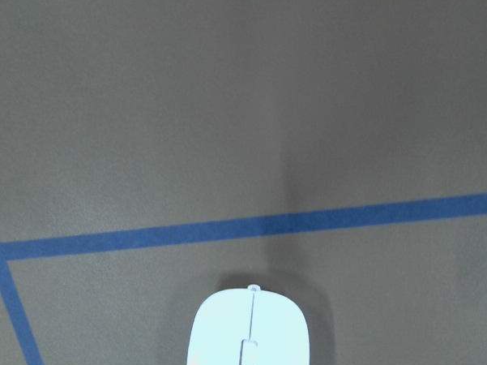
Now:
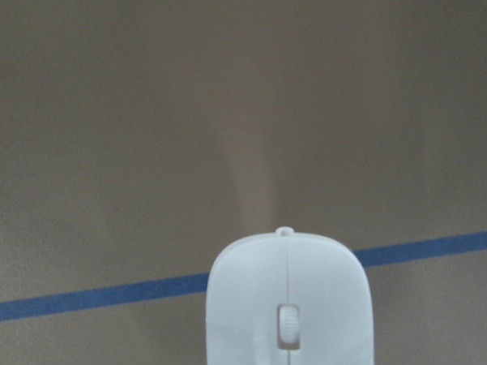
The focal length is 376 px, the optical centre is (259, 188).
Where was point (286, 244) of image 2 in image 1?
moved
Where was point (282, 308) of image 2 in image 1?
moved
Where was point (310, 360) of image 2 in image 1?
out of view
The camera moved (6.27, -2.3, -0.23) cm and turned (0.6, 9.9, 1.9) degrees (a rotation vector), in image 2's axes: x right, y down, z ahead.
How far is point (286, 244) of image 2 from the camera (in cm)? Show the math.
Match in image 1: it moved, so can't triangulate
Estimated depth ≈ 12.8 cm
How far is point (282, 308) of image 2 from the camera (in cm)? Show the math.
Match in image 1: it moved, so can't triangulate
Estimated depth ≈ 12.6 cm
